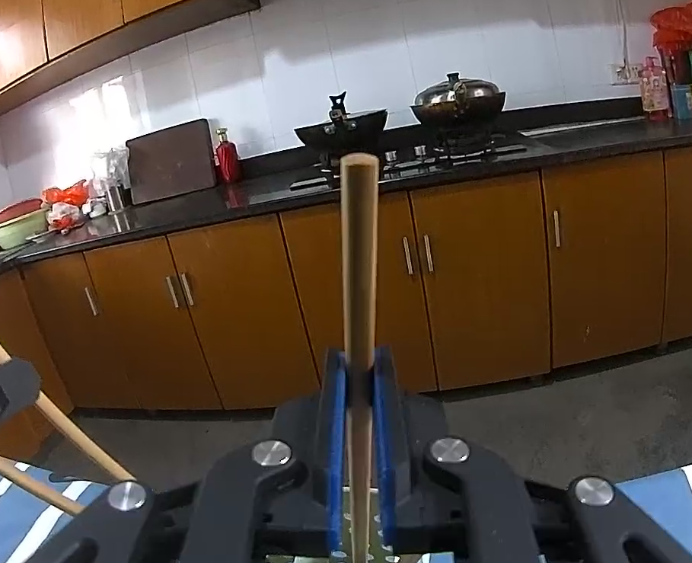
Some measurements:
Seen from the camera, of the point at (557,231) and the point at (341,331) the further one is the point at (341,331).
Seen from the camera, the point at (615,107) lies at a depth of 5.2 ft.
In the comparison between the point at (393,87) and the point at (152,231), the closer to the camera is the point at (152,231).
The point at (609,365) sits 4.8 ft from the camera.
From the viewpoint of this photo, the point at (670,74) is 4.6 ft away.
